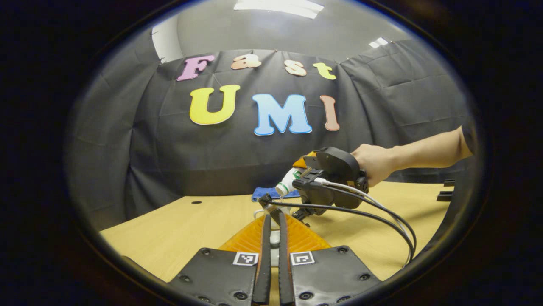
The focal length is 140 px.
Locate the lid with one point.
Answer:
(274, 239)

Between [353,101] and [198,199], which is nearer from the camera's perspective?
[198,199]

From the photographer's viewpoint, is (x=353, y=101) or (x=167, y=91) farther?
(x=353, y=101)

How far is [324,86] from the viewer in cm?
98.8

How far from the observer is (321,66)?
40.96 inches

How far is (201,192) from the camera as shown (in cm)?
75.2

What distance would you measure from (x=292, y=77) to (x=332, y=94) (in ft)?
1.269

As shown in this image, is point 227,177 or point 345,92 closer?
point 227,177

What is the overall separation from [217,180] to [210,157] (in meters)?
0.166

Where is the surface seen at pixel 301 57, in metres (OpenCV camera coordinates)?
(0.304, -1.177, 1.016)

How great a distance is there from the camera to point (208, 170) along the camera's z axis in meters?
0.747

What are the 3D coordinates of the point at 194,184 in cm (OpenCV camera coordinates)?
(-48.4, 19.0, 73.8)

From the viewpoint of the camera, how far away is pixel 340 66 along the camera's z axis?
1054 mm

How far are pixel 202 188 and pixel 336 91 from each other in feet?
4.575

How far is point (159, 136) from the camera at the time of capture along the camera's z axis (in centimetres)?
65.8

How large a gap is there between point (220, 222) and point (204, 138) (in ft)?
1.899

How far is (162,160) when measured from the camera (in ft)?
2.188

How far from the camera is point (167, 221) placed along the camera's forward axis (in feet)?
1.061
